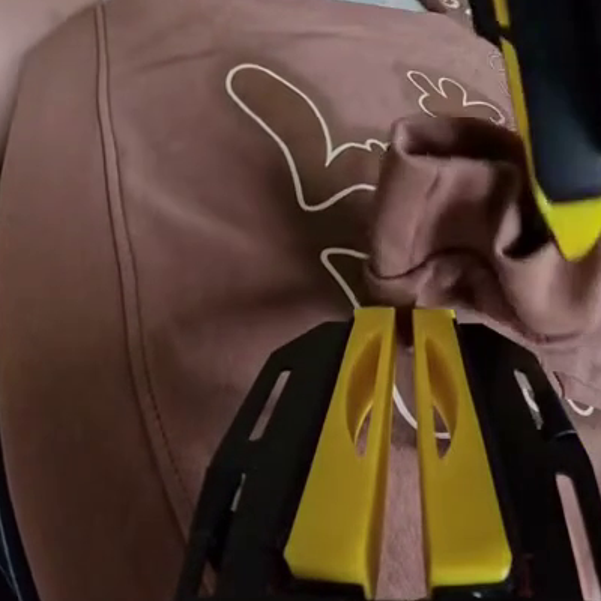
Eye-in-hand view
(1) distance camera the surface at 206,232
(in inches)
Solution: 8.4 in
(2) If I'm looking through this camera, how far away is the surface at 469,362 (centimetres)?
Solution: 9.2 cm
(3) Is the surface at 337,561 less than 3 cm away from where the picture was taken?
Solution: No
